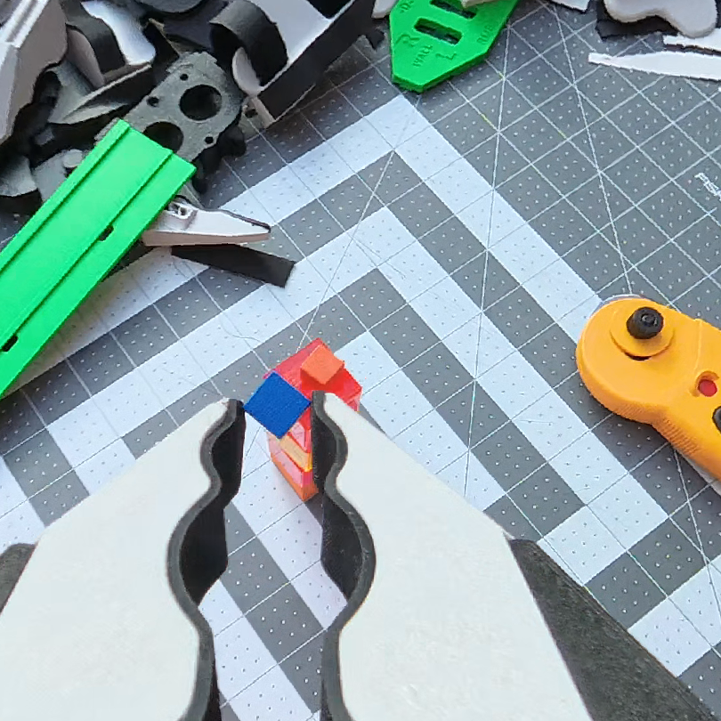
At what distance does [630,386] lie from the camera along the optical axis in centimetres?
33.6

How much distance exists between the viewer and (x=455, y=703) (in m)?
0.070

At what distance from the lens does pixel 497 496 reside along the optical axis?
328 millimetres

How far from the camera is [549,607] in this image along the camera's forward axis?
8.4 cm

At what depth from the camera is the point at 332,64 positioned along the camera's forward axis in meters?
0.431

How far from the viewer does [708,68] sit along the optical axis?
443 mm

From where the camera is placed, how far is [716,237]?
39.6 centimetres
